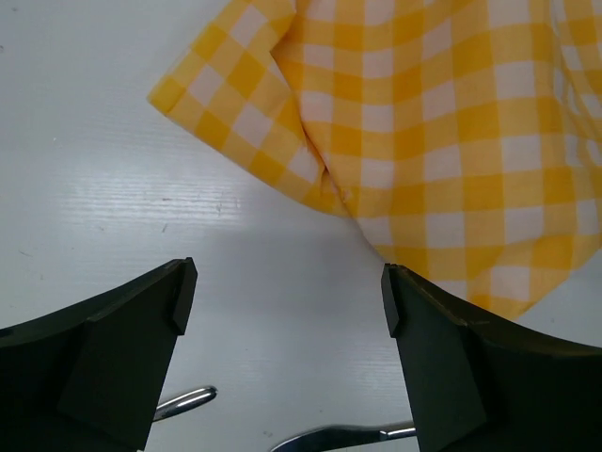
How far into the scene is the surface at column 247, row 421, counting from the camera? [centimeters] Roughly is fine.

34 cm.

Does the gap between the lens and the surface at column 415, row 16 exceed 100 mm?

Yes.

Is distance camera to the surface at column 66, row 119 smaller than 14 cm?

No.

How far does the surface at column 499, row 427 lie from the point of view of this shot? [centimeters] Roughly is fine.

7 cm.

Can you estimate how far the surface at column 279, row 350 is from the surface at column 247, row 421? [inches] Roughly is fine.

3 in.

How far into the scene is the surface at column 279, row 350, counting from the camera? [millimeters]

340 mm.

